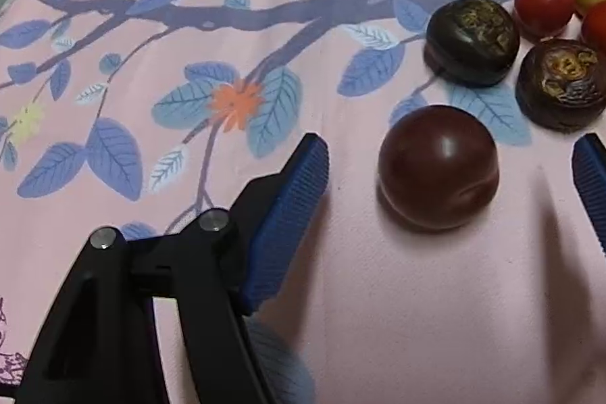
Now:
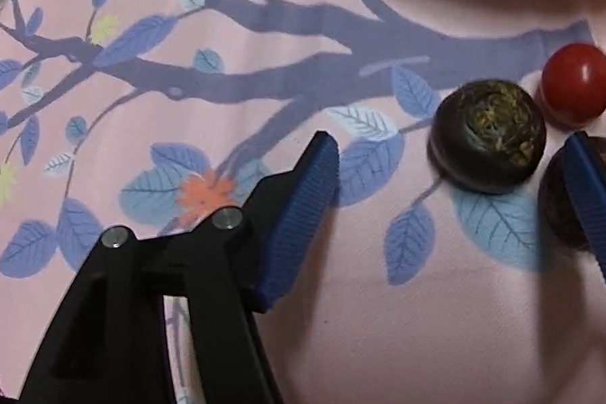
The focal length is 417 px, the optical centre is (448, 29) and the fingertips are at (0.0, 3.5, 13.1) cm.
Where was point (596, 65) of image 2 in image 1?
out of view
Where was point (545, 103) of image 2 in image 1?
[518, 18]
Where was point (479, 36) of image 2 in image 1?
out of view
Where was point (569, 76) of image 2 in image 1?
out of view
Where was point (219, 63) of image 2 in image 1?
[247, 1]
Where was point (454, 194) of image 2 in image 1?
[446, 87]
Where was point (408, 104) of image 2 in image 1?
[407, 23]
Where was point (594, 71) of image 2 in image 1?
out of view
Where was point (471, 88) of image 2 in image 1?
[457, 2]
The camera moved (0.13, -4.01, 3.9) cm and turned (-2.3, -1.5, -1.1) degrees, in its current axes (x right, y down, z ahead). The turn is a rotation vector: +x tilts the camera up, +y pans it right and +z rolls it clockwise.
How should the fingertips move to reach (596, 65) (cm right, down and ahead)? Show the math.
Same point in image 1: out of view, so can't triangulate
Depth: about 14.7 cm
Right of the camera: about 5.5 cm
Down from the camera: about 1.3 cm
Offset = (right, down, depth) - fingertips = (5.5, 1.3, 14.7) - (0.0, 3.5, 13.1) = (5.5, -2.2, 1.6) cm
Is that point where the fingertips would close? no
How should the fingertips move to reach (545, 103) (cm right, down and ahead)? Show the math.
Same point in image 1: (518, 18)
Lens distortion: small
With the camera's turn undone = (518, 18) rotated by (2.3, 1.5, 1.1) degrees = (530, 3)
Parallax in y = 3 - 103 = -100 px
Pixels from centre = 3 - 29 = -26 px
Depth = (focal length * move down - pixels from centre * move ahead) / parallax = (417 * (-4.01) - (-26) * 3.9) / (-100) = (-1672.17 - (-101.4)) / (-100) = -1570.77 / (-100) = 15.7 cm
Right of the camera: about 3.8 cm
Down from the camera: about 2.9 cm
Offset = (right, down, depth) - fingertips = (3.8, 2.9, 15.7) - (0.0, 3.5, 13.1) = (3.8, -0.6, 2.6) cm
Is that point where the fingertips would close? no
